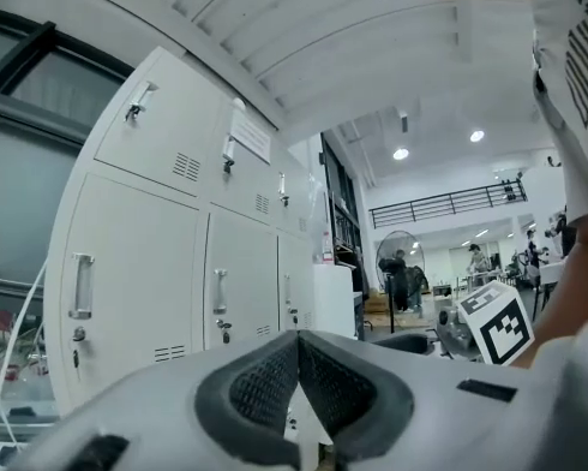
Question: How far from the standing fan at 399,268 is pixel 281,326? (Unit: cm)
Answer: ~170.7 cm

Question: In terms of distance from the camera, by what margin does pixel 197,126 exceed pixel 132,315? (Unit: cm)
Answer: ~19.9 cm

